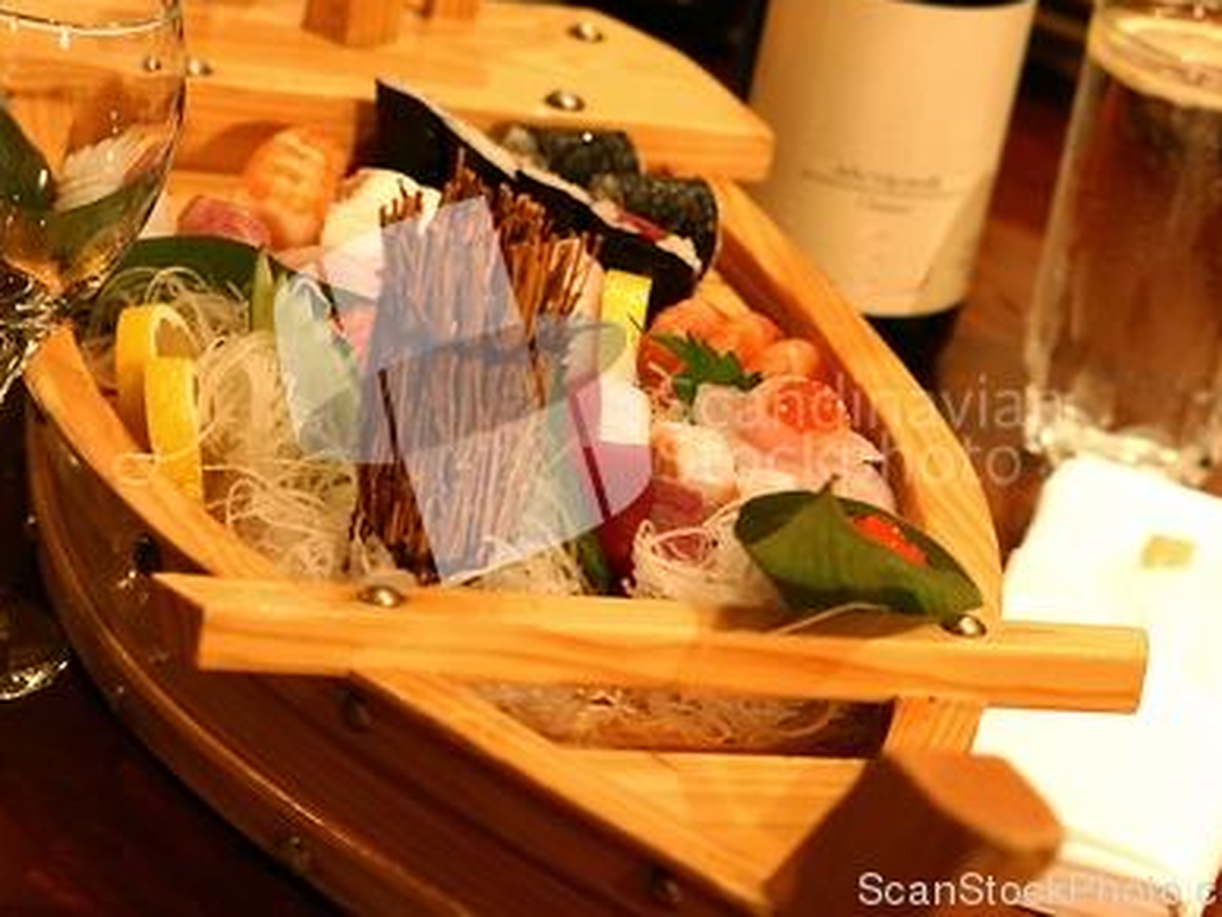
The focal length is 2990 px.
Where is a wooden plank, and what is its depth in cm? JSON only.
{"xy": [640, 641], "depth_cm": 65.3}
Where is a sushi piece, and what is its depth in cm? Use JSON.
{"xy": [559, 196], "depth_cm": 81.5}
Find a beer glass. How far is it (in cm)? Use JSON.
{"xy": [1176, 222], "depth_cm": 92.5}
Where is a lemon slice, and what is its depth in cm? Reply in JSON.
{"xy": [1204, 45], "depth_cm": 94.8}
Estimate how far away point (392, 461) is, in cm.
67.2
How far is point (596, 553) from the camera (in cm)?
70.7
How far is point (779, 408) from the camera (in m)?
0.77
